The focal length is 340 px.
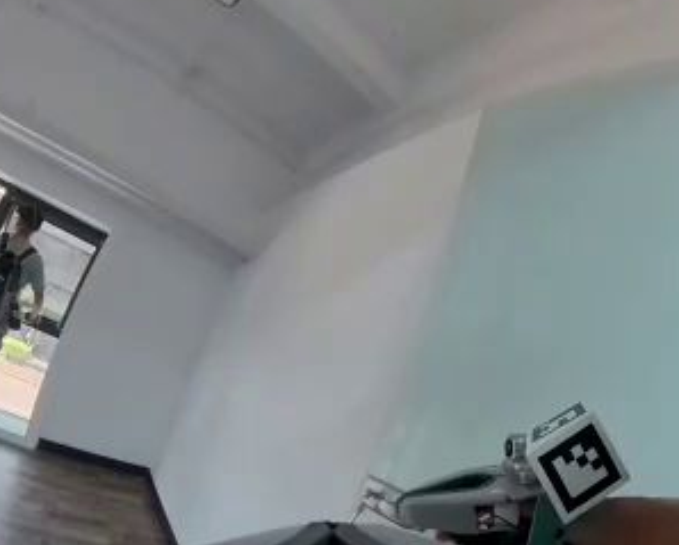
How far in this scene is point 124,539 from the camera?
4.480ft

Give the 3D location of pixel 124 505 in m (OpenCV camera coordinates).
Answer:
(-1.485, 1.490, 1.730)

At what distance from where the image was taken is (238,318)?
2.417 meters

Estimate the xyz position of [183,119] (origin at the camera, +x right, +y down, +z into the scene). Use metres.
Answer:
(-1.277, -1.325, 2.763)

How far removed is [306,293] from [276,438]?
2.482 ft

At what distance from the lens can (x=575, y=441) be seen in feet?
0.704

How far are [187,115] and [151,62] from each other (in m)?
0.565

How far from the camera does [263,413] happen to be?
147.8cm

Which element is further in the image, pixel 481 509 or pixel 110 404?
pixel 110 404

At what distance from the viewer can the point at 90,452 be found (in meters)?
2.097

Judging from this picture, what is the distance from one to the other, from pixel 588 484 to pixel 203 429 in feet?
7.176

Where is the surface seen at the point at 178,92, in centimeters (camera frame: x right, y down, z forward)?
(-133.0, -158.5, 276.1)

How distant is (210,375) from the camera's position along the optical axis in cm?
227.4

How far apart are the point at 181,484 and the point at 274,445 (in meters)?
1.095

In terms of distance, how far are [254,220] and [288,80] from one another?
1.171m

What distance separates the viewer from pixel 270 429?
136.3 cm

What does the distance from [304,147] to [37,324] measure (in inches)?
105.82

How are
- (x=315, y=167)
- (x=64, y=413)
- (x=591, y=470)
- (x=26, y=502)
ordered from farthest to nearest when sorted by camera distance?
(x=315, y=167), (x=64, y=413), (x=26, y=502), (x=591, y=470)

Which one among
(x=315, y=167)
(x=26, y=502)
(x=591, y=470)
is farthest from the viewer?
(x=315, y=167)

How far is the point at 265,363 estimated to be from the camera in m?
1.717

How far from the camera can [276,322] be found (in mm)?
1867

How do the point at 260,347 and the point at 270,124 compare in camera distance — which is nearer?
the point at 260,347
